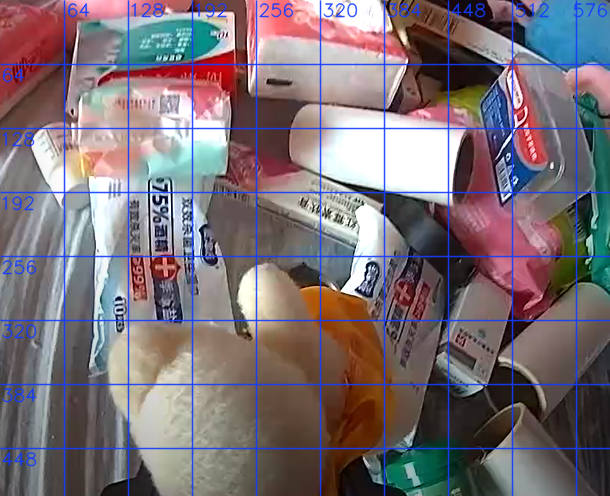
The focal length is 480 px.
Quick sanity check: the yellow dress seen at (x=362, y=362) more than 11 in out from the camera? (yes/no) No
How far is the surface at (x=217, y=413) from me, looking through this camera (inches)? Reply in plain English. The surface at (x=217, y=413) appears at a camera distance of 3.2 in.
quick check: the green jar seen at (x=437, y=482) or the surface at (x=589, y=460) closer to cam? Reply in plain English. Of the green jar seen at (x=437, y=482) and the surface at (x=589, y=460), the shallower in depth is the green jar seen at (x=437, y=482).
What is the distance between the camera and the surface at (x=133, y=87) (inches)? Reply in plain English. The scene depth at the surface at (x=133, y=87) is 8.0 in.
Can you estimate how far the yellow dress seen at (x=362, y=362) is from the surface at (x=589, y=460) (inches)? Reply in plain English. A string stretched from the surface at (x=589, y=460) to the yellow dress seen at (x=362, y=362) would measure 9.5 in.
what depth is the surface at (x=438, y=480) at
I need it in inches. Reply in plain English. Along the camera's viewing axis, the surface at (x=438, y=480) is 7.3 in out.
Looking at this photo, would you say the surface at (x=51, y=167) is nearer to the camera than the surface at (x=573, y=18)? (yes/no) Yes
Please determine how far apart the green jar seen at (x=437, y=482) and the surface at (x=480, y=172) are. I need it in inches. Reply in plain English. As the crow flies, the green jar seen at (x=437, y=482) to the surface at (x=480, y=172) is 6.7 in.
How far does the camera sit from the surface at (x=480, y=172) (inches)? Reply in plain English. The depth of the surface at (x=480, y=172) is 10.4 in.
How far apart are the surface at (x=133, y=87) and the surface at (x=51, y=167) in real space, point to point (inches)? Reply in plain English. distance from the surface at (x=133, y=87) to the surface at (x=51, y=167) is roughly 3.0 in
